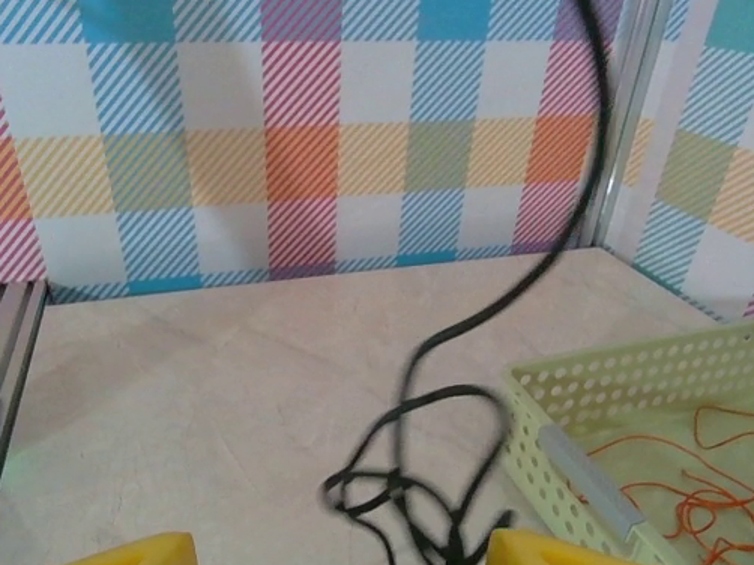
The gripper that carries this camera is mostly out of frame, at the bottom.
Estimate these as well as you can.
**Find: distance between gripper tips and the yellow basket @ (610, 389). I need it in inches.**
About 16.5 in.

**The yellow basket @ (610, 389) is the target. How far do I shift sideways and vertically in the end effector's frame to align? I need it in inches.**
Right: 8.3 in, down: 6.4 in.

